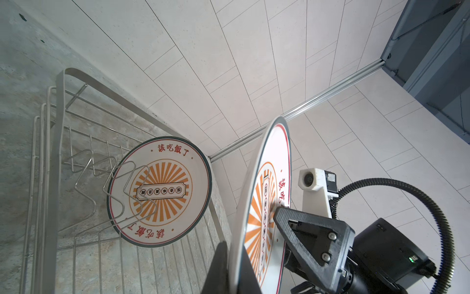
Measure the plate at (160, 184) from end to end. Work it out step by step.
Real size: about 16.7 cm
Edge pixels: (123, 158), (195, 225)
Size in pixels = sqrt((195 - 123)^2 + (225 - 158)^2) = 98 px
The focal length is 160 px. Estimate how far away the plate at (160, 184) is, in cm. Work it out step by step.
Depth = focal length * real size / size in pixels = 160 * 16.7 / 98 = 27.3 cm
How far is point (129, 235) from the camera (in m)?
0.249
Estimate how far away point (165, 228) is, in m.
0.254
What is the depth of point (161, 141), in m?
0.299
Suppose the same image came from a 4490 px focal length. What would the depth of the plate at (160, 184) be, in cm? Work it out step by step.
Depth = focal length * real size / size in pixels = 4490 * 16.7 / 98 = 765.1 cm
